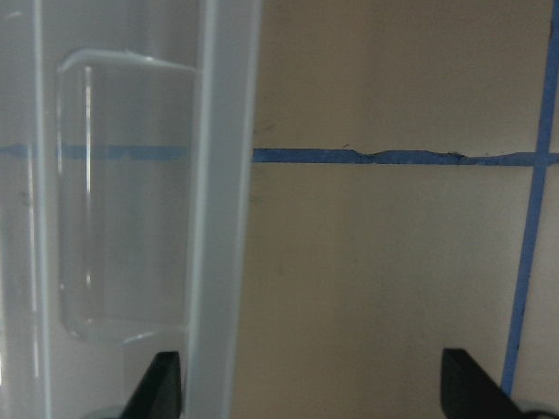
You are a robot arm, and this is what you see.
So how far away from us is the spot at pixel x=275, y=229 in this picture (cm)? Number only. 31.7
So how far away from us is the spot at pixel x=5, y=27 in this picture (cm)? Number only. 28.2
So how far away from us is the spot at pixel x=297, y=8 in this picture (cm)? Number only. 28.4
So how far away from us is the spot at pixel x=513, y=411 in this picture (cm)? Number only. 11.0
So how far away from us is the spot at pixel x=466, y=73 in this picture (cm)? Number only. 29.6
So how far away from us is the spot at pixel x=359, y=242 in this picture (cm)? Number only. 32.1
